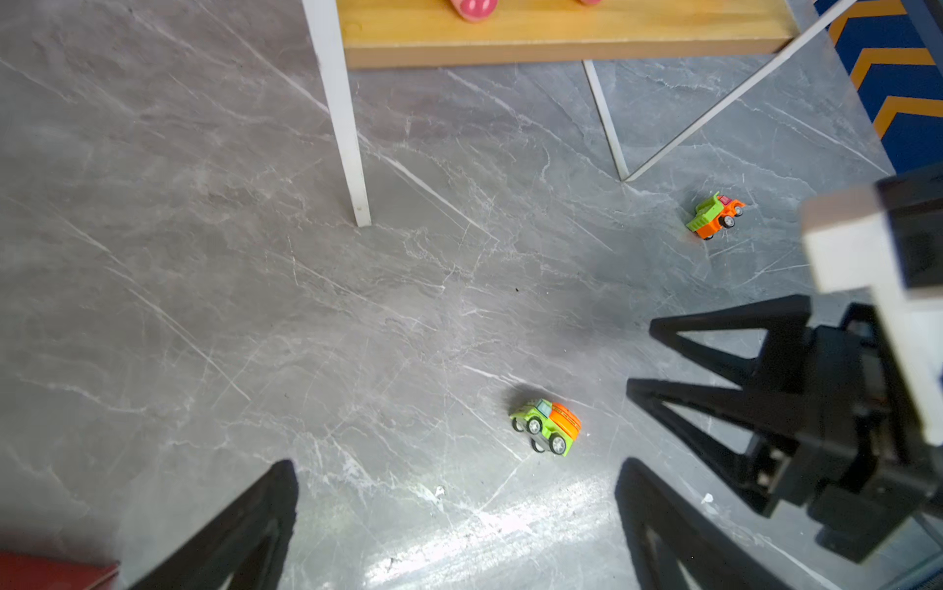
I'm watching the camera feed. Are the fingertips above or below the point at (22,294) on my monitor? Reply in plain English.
In the photo, the fingertips are below the point at (22,294).
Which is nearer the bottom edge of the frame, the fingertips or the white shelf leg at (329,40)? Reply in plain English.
The fingertips are nearer the bottom of the frame than the white shelf leg at (329,40).
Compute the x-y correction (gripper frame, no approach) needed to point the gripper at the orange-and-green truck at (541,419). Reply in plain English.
Go 6.7 centimetres right and 11.4 centimetres down.
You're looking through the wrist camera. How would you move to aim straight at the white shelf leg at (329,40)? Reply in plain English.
Move 5.0 centimetres left and 11.2 centimetres up.
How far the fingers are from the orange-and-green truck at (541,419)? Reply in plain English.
I'd put it at 18.4 centimetres.
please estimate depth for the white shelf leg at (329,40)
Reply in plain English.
Looks like 13.3 centimetres.
